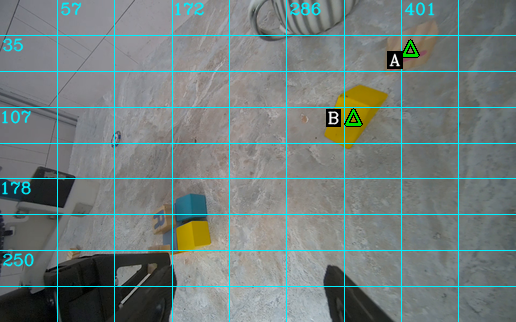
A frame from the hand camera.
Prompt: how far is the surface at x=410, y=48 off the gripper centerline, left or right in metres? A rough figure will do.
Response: Something like 0.13 m to the right.

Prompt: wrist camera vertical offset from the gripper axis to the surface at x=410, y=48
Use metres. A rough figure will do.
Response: 0.11 m up in the wrist view.

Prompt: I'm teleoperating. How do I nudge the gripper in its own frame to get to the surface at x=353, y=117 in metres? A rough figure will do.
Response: Approximately 0.10 m to the right, 0.06 m up and 0.10 m forward.

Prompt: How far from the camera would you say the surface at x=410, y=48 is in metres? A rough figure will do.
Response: The camera is 0.15 m from the surface at x=410, y=48.

